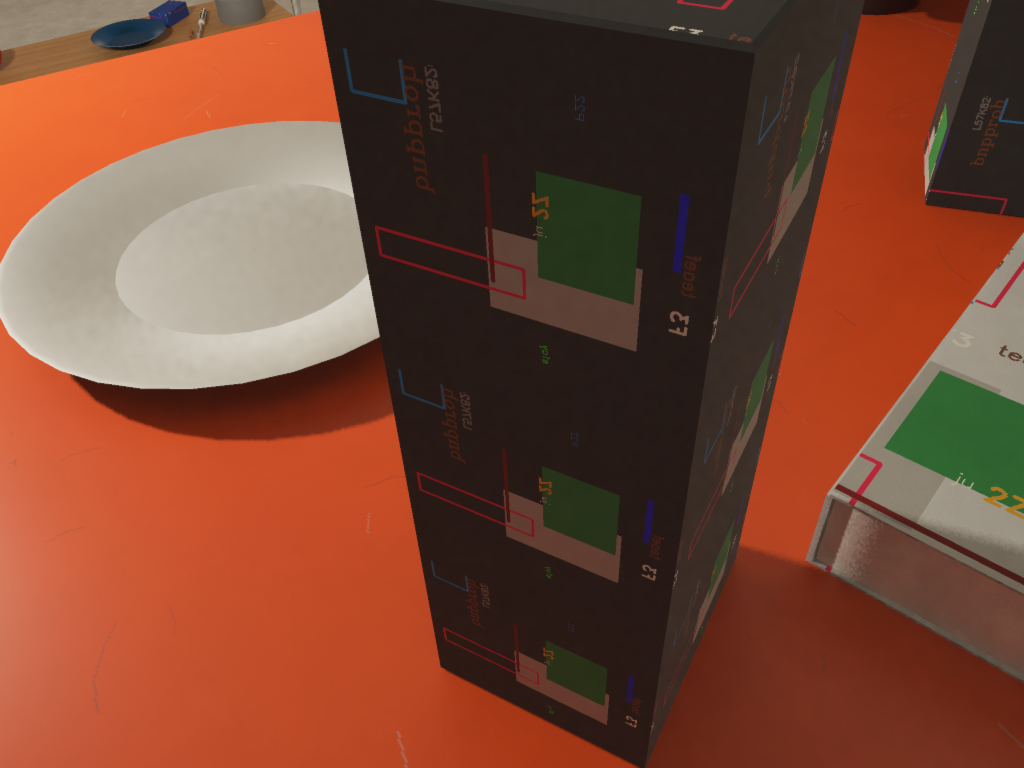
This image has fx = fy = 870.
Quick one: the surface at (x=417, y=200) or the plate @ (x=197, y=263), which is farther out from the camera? the plate @ (x=197, y=263)
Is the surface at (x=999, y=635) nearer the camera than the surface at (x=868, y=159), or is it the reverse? the surface at (x=999, y=635)
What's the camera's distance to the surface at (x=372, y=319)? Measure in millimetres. 367 millimetres
